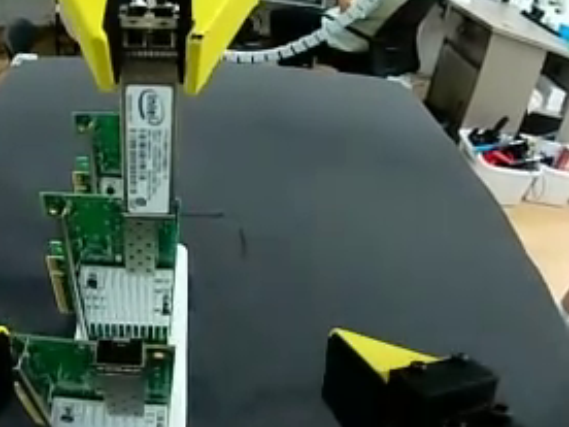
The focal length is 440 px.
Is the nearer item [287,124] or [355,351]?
[355,351]

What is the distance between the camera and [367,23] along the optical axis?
1713 millimetres

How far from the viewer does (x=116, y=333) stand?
24.2 cm

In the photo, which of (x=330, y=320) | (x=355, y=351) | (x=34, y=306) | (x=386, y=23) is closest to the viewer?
(x=355, y=351)

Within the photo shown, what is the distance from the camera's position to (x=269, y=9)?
2.421m

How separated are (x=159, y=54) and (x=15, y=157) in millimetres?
393

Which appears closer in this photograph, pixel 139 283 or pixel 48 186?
pixel 139 283

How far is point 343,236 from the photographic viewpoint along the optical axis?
0.424 m

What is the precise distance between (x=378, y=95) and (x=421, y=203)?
27.0cm

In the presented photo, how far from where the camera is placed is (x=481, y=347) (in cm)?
35.0

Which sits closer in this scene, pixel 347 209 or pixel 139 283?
pixel 139 283

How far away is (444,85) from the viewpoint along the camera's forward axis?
2047 millimetres

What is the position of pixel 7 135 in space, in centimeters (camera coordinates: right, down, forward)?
(-33.0, -9.3, 43.8)

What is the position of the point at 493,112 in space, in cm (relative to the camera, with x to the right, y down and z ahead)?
(105.0, -45.0, 191.3)

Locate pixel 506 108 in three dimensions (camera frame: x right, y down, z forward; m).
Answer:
(1.128, -0.471, 1.911)

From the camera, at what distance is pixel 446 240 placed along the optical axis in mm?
450

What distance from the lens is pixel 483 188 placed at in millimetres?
542

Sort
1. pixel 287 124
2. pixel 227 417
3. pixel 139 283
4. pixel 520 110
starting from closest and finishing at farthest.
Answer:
1. pixel 139 283
2. pixel 227 417
3. pixel 287 124
4. pixel 520 110

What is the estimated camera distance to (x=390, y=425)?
0.079m

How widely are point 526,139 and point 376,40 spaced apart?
0.953 m

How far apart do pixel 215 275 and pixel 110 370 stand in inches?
9.11

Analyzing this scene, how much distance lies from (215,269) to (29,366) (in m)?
0.233

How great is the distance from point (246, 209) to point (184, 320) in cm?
14.6
